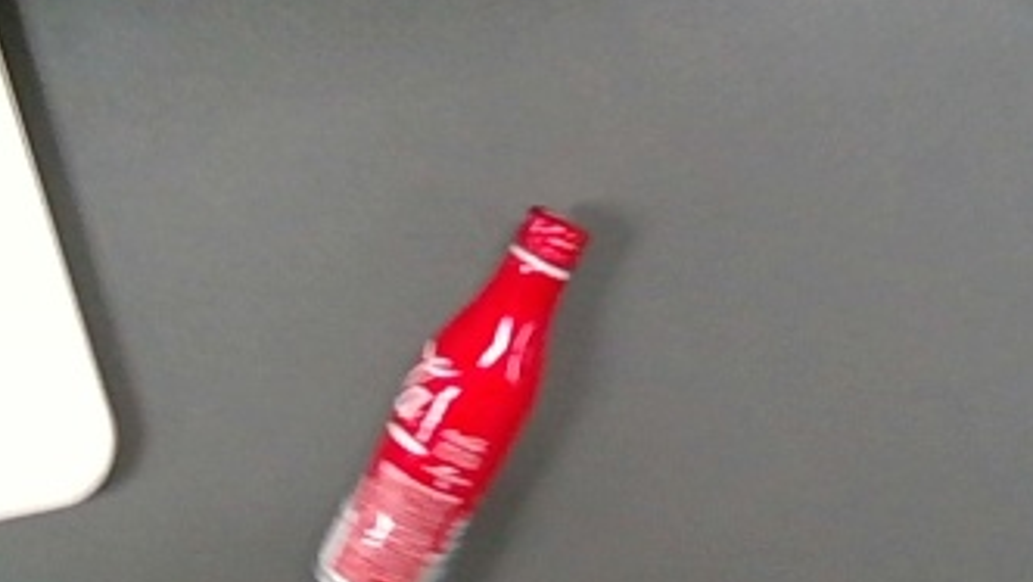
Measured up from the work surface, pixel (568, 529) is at 0.0 centimetres.
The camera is 51.7 centimetres above the work surface.
